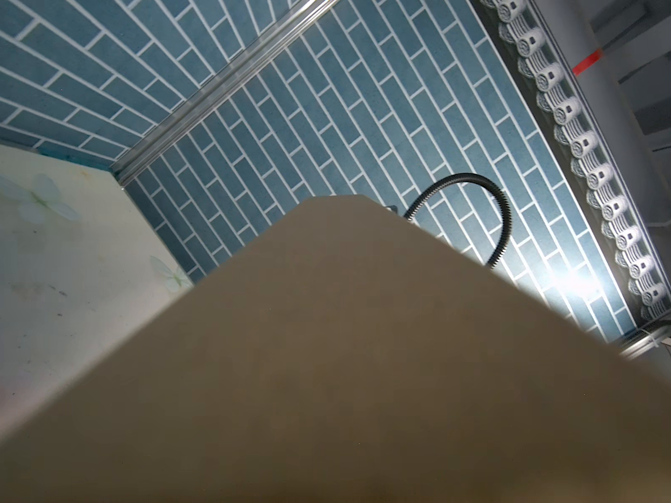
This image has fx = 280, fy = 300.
What depth would a depth sensor at the camera report for the surface at (503,94)? Tell me briefly.
67.2 cm or so.
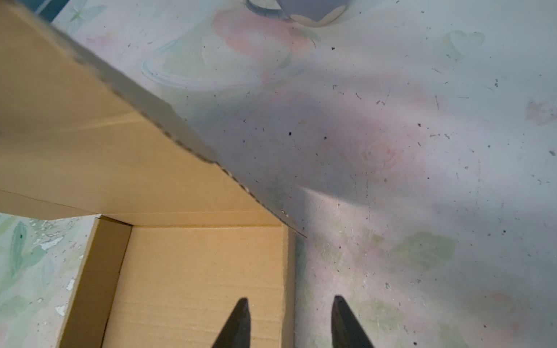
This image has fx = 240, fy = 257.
What depth would a depth sensor at the camera report for the surface at (506,133)? Tell me briefly.
22.3 cm or so.
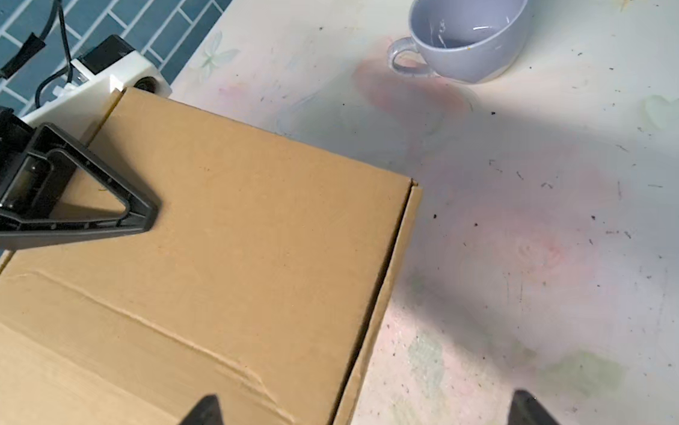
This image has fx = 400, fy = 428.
What depth would a depth sensor at the camera report for the surface at (519,305)? Tell me briefly.
33.3 cm or so.
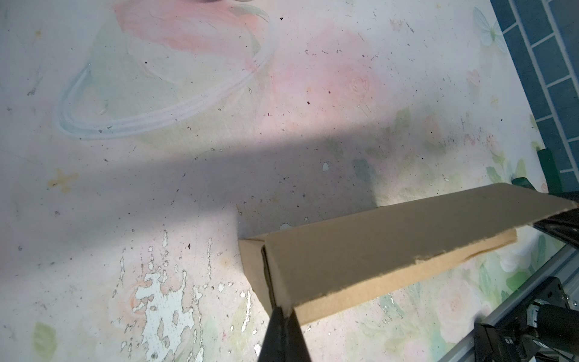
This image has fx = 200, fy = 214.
What depth would a depth sensor at the camera report for the surface at (309,191)? Tell me briefly.
27.2 cm or so.
